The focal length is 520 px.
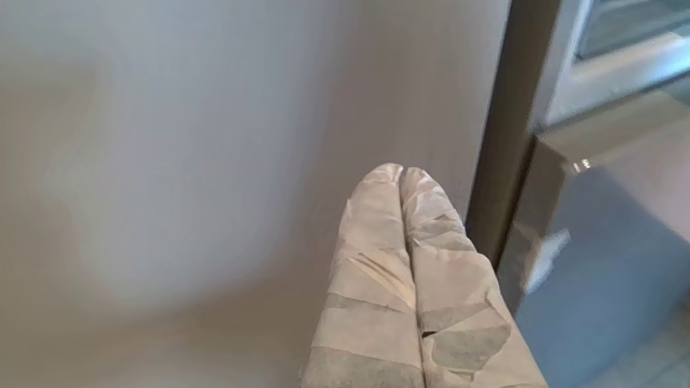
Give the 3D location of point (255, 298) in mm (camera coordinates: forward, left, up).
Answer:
(509, 86, -102)

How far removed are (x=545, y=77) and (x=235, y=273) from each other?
1.143ft

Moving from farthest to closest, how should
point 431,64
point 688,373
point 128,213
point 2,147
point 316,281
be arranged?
point 688,373 → point 316,281 → point 431,64 → point 128,213 → point 2,147

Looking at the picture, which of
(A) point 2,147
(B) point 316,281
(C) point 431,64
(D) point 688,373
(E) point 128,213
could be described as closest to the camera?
(A) point 2,147

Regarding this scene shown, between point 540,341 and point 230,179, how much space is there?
0.593m

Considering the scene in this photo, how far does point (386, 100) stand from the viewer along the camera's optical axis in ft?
1.467

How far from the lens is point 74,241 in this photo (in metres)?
0.365

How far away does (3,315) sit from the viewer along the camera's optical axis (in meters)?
0.368

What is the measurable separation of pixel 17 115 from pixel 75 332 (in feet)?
0.631

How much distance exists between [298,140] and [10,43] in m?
0.200

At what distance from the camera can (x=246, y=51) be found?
350 millimetres

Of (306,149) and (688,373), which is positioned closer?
(306,149)

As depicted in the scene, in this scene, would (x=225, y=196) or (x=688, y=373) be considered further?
(x=688, y=373)

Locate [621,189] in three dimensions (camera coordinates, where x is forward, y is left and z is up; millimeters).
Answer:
(595, -314, 5)

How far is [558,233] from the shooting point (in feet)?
1.897

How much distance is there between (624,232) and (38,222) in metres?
0.665

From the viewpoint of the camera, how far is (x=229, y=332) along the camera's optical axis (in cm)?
51.8

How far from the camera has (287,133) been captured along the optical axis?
16.12 inches

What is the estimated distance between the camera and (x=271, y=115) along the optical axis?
39.2 centimetres

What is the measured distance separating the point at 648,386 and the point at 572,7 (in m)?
1.051

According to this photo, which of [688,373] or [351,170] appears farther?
[688,373]

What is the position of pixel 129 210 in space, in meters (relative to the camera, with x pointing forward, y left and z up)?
(0.374, 0.152, -0.012)

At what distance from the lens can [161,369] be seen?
497 millimetres
